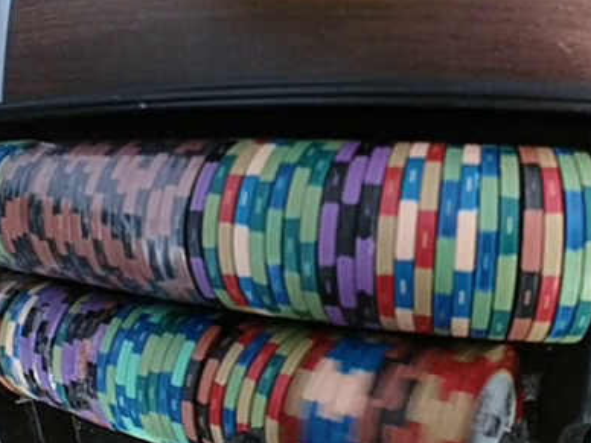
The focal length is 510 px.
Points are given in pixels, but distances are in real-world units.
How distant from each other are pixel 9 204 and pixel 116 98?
0.04m

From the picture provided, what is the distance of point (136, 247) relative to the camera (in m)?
0.11

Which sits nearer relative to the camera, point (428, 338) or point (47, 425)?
point (428, 338)

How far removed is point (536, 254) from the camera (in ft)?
0.26

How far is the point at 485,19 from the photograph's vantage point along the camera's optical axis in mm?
115

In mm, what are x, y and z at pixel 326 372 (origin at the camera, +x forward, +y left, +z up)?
(105, -6, -32)

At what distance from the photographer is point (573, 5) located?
0.11 meters

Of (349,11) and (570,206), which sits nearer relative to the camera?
(570,206)

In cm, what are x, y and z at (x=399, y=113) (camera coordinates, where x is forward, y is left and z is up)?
(10.1, -2.1, 2.2)

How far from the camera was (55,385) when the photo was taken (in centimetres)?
12.9

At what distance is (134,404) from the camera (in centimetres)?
11.7

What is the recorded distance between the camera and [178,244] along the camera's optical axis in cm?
10.4

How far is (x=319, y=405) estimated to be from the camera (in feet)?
0.33

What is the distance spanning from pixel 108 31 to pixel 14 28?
57mm

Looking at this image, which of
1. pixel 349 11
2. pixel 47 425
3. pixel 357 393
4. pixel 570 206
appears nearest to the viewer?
pixel 570 206

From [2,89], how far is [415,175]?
0.18m

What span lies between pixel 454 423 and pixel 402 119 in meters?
0.06

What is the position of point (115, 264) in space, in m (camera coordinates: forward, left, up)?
(0.114, 0.042, -0.010)

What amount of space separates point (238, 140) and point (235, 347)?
0.05m

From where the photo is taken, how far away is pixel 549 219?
7.8cm

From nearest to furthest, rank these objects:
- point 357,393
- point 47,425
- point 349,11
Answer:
point 357,393, point 349,11, point 47,425

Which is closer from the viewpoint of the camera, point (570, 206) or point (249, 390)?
point (570, 206)

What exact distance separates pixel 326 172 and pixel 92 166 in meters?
0.06
